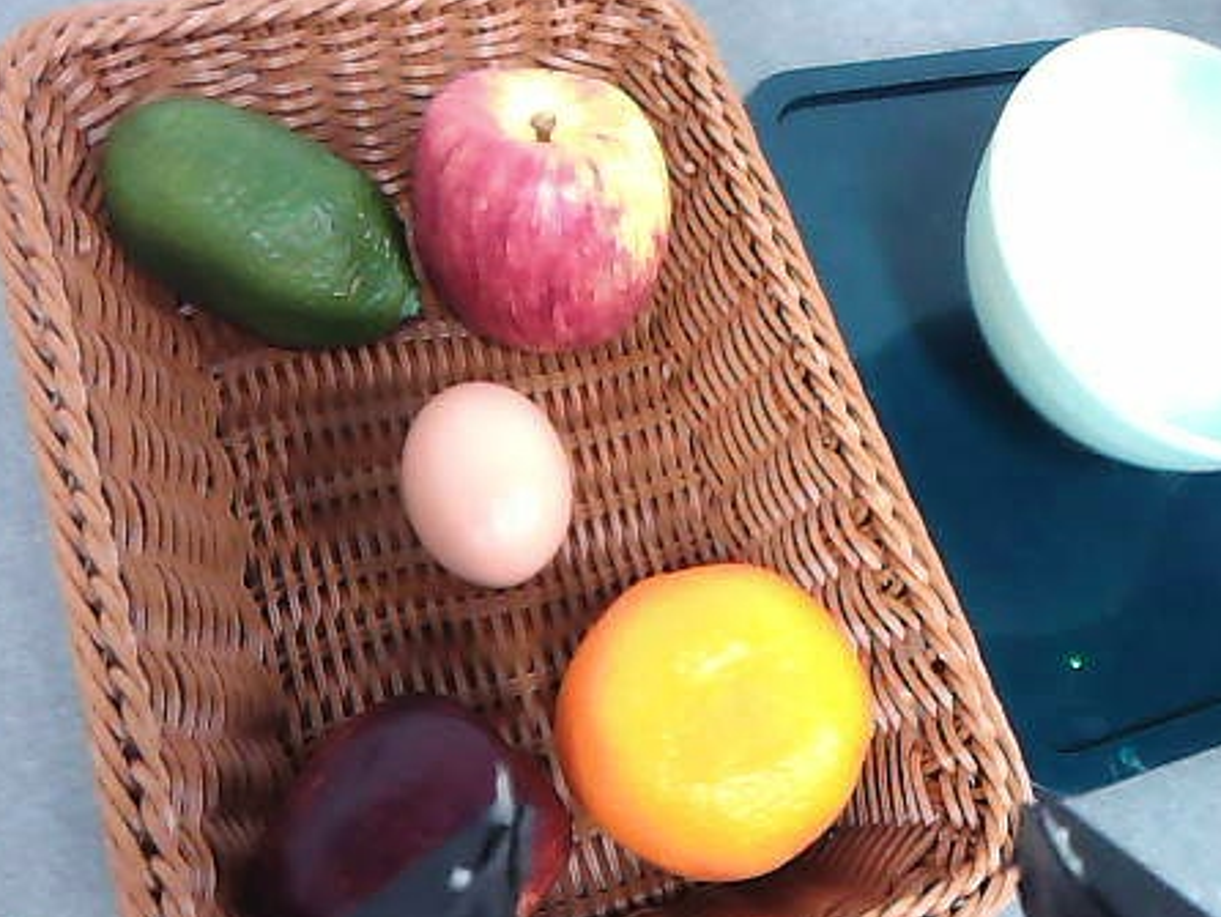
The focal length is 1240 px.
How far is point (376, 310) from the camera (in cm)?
34.2
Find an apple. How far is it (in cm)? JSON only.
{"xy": [540, 187], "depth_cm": 31.8}
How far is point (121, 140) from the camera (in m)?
0.319
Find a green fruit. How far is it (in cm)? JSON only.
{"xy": [272, 234], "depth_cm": 32.1}
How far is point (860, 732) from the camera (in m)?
0.301
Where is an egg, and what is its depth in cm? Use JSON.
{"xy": [485, 461], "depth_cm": 31.9}
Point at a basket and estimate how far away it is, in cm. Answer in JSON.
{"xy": [253, 595], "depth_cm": 33.1}
